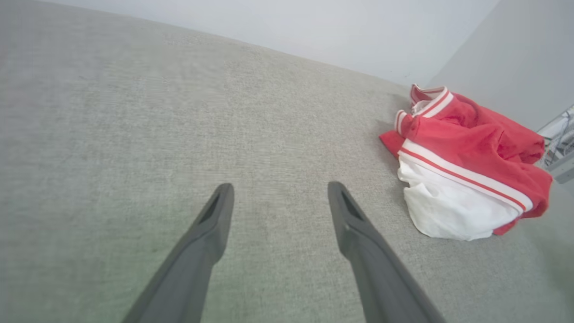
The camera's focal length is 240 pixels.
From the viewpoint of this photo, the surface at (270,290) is 5.6 in away.
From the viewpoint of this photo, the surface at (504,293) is 8.0 in away.
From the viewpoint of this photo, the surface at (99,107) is 6.8 in away.
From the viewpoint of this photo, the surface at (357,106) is 11.4 in away.
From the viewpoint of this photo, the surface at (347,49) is 21.6 in away.
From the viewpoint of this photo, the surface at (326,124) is 9.8 in away.
